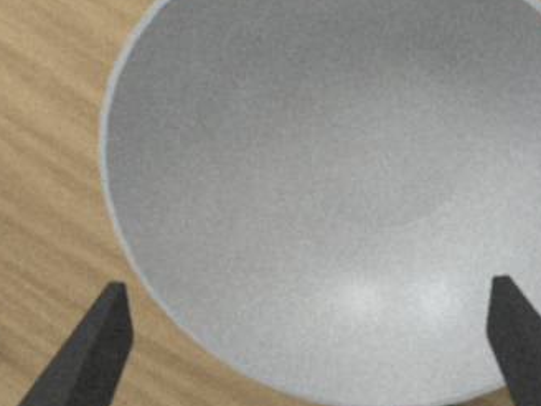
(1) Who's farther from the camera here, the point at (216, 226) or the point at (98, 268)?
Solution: Probably the point at (98, 268).
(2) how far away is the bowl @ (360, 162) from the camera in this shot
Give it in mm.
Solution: About 259 mm.
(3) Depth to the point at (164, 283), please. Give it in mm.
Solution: About 255 mm.
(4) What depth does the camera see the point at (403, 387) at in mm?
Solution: 248 mm from the camera.
